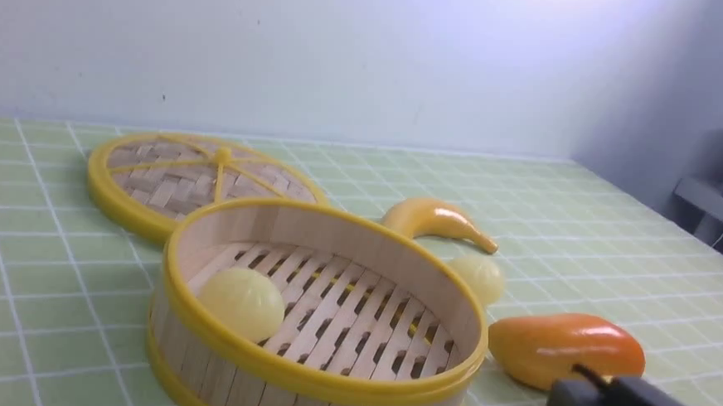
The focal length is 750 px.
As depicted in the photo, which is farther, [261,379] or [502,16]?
[502,16]

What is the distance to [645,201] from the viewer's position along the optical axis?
135.0 centimetres

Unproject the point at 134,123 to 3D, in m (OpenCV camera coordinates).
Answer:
(-0.234, -0.083, 0.766)

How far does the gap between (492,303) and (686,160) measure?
0.828 m

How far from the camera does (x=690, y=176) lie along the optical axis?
137.7 centimetres

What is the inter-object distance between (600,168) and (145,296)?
0.904 m

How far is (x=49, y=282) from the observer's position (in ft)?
1.589

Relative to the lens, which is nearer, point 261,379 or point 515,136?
point 261,379

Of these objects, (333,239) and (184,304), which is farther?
(333,239)

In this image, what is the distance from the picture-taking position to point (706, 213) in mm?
1350

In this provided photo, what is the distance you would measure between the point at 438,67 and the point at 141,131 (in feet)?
1.251

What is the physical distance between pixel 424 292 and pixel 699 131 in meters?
0.934

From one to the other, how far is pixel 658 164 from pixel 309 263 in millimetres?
912

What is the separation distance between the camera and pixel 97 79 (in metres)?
0.724

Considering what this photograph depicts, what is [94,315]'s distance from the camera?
471 mm

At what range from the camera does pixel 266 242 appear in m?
0.575

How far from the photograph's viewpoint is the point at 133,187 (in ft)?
1.968

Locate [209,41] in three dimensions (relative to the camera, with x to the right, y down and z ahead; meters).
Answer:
(-0.156, -0.165, 0.768)

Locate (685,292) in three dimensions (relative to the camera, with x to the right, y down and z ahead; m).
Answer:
(0.355, 0.099, 0.853)

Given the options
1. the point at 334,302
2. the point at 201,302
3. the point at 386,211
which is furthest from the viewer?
the point at 386,211

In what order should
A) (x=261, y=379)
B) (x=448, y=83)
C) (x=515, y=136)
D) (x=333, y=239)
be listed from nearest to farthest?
(x=261, y=379)
(x=333, y=239)
(x=448, y=83)
(x=515, y=136)

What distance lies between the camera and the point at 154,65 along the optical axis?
0.748 m

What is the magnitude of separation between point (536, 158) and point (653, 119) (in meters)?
0.231
